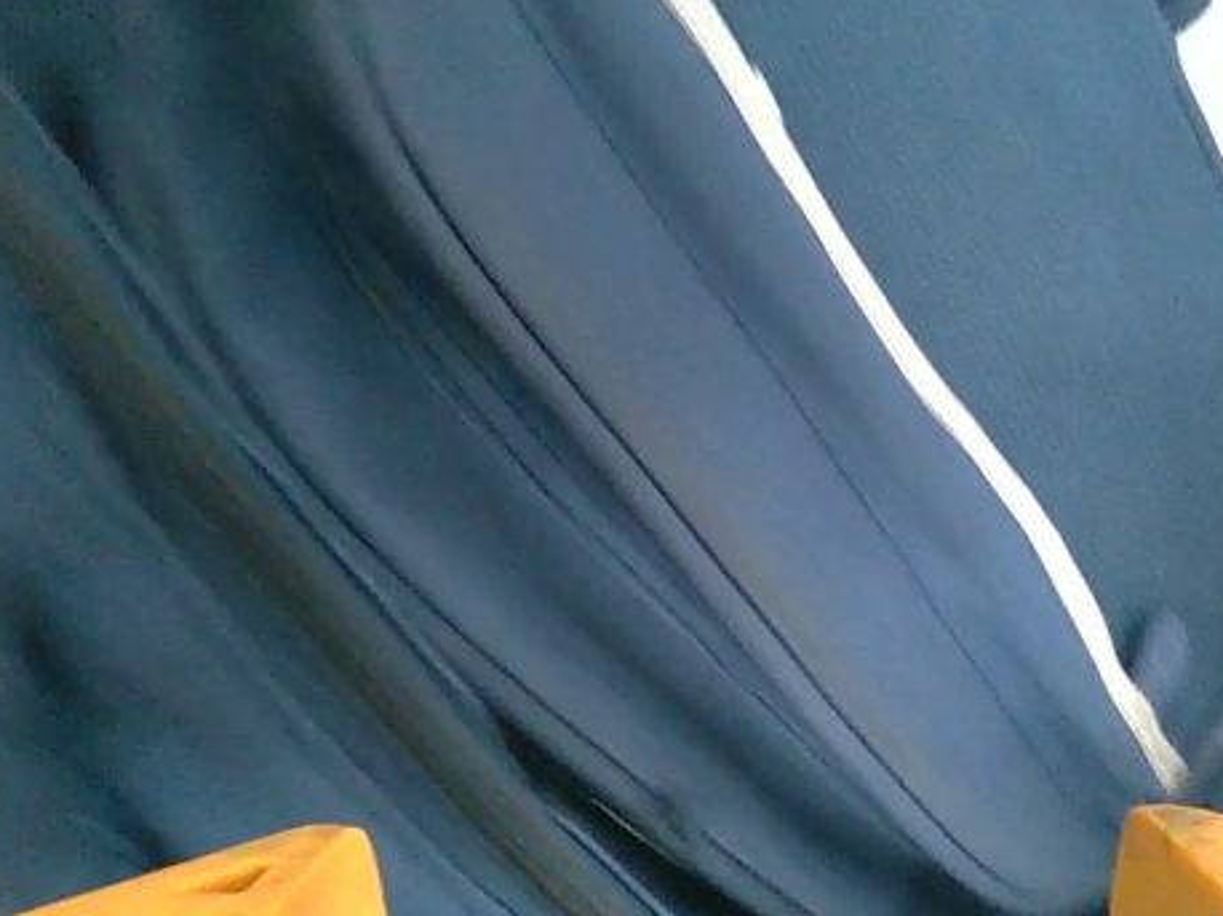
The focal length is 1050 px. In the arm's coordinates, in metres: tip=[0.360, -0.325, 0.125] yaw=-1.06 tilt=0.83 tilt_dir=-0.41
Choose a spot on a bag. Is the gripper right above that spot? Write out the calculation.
Bag: pixel (973, 260)
Where the gripper would land: (476, 752)
Gap right in the image ≈ 0.092 m
Gap up in the image ≈ 0.074 m
Image right, in the arm's axes = (cos(yaw), sin(yaw)) = (cos(-1.06), sin(-1.06)) = (0.489, -0.872)
Image up, in the arm's axes = (-sin(yaw), cos(yaw)) = (0.872, 0.489)
Move = gap right × image right + gap up × image up = 0.092 × (0.489, -0.872) + 0.074 × (0.872, 0.489) = (0.110, -0.044) m
Target = tip + move = (0.360, -0.325) + (0.110, -0.044) = (0.470, -0.369) m
Distance to move = √(0.110² + (-0.044)²) = 0.118 m
Lined up (within 0.02 m)? 0.118 ≥ 0.02, so no
